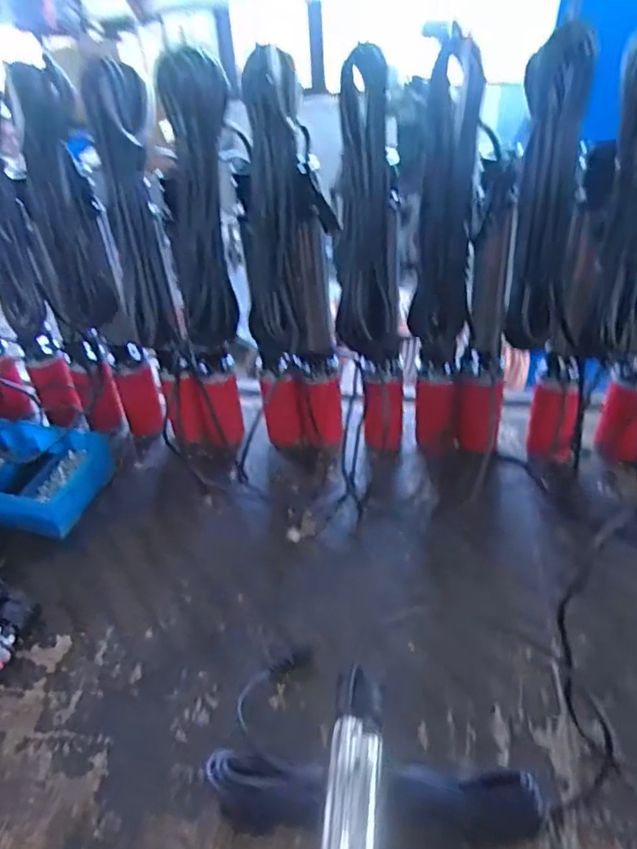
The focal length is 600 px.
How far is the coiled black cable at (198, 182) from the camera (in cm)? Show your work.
Endpoints: (190, 47), (203, 351)
Actual span: about 38.3 cm
Apparent span = sqrt((203 - 190)^2 + (351 - 47)^2) = 304 px
Depth = focal length * actual span / apparent span = 600 * 38.3 / 304 = 75.6 cm
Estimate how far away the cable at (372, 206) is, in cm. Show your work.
Endpoints: (360, 43), (368, 361)
Actual span: about 37.7 cm
Apparent span = sqrt((368 - 360)^2 + (361 - 43)^2) = 318 px
Depth = focal length * actual span / apparent span = 600 * 37.7 / 318 = 71.1 cm
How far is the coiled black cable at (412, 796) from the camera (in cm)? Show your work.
Endpoints: (210, 787), (544, 808)
Actual span: about 35.3 cm
Apparent span = sqrt((544 - 210)^2 + (808 - 787)^2) = 335 px
Depth = focal length * actual span / apparent span = 600 * 35.3 / 335 = 63.2 cm
